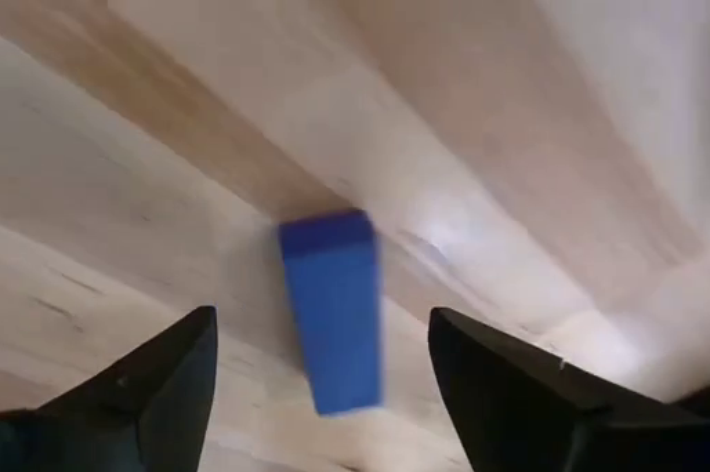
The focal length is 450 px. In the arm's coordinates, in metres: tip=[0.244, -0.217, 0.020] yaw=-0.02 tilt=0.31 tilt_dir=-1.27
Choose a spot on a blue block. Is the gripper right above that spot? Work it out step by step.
Blue block: pixel (332, 329)
Spot straight below the gripper: (325, 276)
Gap right in the picture ≈ 0.003 m
Gap up in the picture ≈ -0.021 m
Picture right, in the arm's axes = (cos(yaw), sin(yaw)) = (cos(-0.02), sin(-0.02)) = (1.000, -0.020)
Picture up, in the arm's axes = (-sin(yaw), cos(yaw)) = (0.020, 1.000)
Move = gap right × picture right + gap up × picture up = 0.003 × (1.000, -0.020) + (-0.021) × (0.020, 1.000) = (0.003, -0.021) m
Goal = tip + move = (0.244, -0.217) + (0.003, -0.021) = (0.247, -0.238) m
Distance to move = √(0.003² + (-0.021)²) = 0.021 m
Lined up (within 0.02 m)? 0.021 ≥ 0.02, so no
